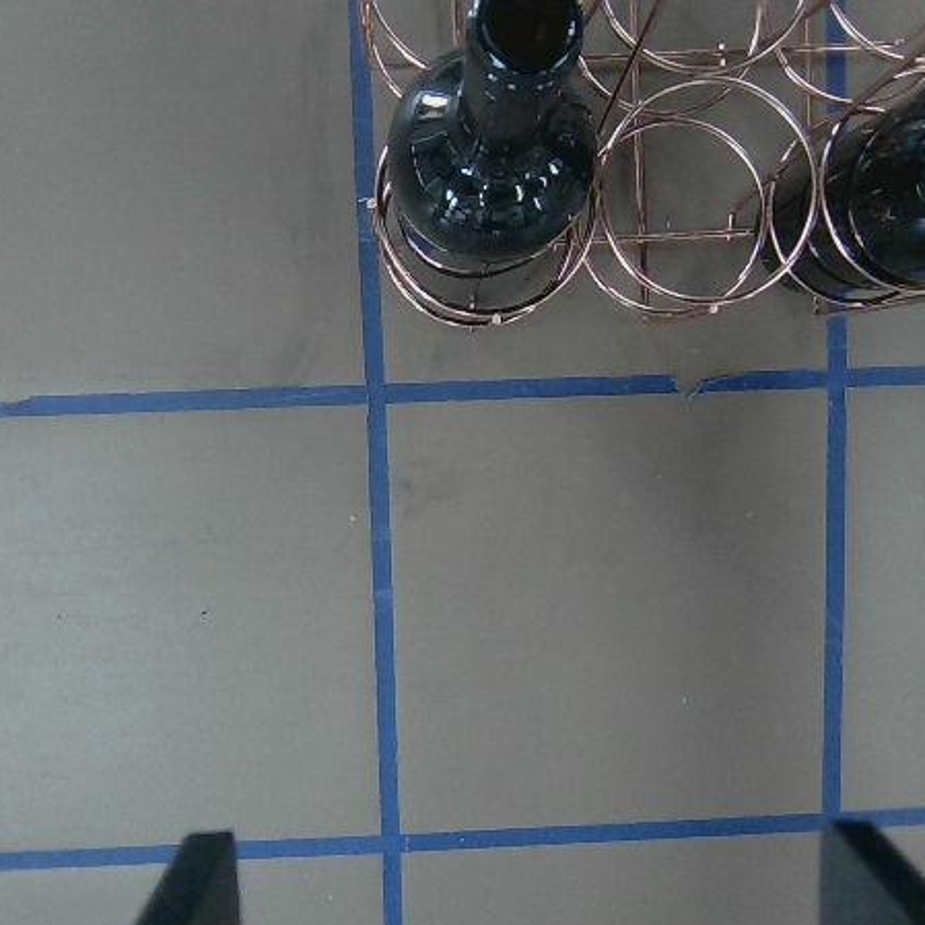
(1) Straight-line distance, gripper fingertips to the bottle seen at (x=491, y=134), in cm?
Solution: I estimate 20.0 cm.
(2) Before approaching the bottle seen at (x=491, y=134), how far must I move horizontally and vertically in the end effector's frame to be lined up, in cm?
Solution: Move the gripper 0.1 cm left and 15.2 cm up.
